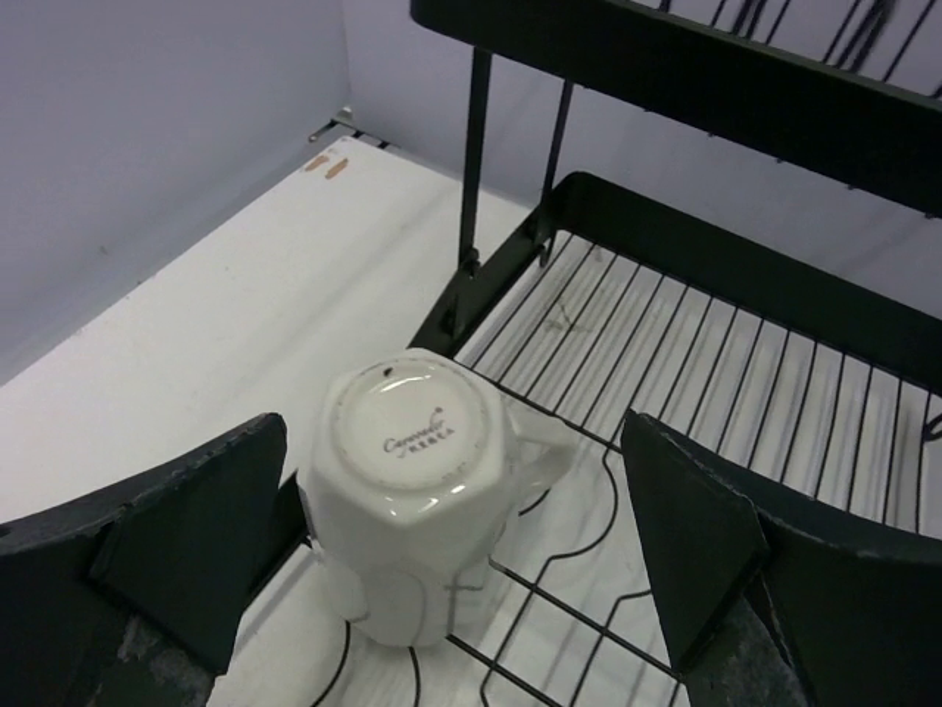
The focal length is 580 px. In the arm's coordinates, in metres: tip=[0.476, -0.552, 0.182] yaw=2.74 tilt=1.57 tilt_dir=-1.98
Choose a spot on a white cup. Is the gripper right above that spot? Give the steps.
White cup: pixel (417, 482)
Going straight down, the gripper lands at: (447, 491)
Offset right in the image ≈ -0.009 m
Offset up in the image ≈ 0.003 m
Image right, in the arm's axes = (cos(yaw), sin(yaw)) = (cos(2.74), sin(2.74)) = (-0.920, 0.391)
Image up, in the arm's axes = (-sin(yaw), cos(yaw)) = (-0.391, -0.920)
Move = offset right × image right + offset up × image up = -0.009 × (-0.920, 0.391) + 0.003 × (-0.391, -0.920) = (0.007, -0.006) m
Goal = tip + move = (0.476, -0.552) + (0.007, -0.006) = (0.483, -0.558) m
Distance to move = √(0.007² + (-0.006)²) = 0.009 m
Lined up (within 0.02 m)? 0.009 < 0.02, so yes
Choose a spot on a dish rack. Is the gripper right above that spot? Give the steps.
Dish rack: pixel (615, 302)
Going straight down, the gripper lands at: (447, 491)
Offset right in the image ≈ 0.108 m
Offset up in the image ≈ 0.200 m
Image right, in the arm's axes = (cos(yaw), sin(yaw)) = (cos(2.74), sin(2.74)) = (-0.920, 0.391)
Image up, in the arm's axes = (-sin(yaw), cos(yaw)) = (-0.391, -0.920)
Move = offset right × image right + offset up × image up = 0.108 × (-0.920, 0.391) + 0.200 × (-0.391, -0.920) = (-0.178, -0.142) m
Goal = tip + move = (0.476, -0.552) + (-0.178, -0.142) = (0.298, -0.694) m
Distance to move = √((-0.178)² + (-0.142)²) = 0.228 m
Lined up (within 0.02 m)? 0.228 ≥ 0.02, so no
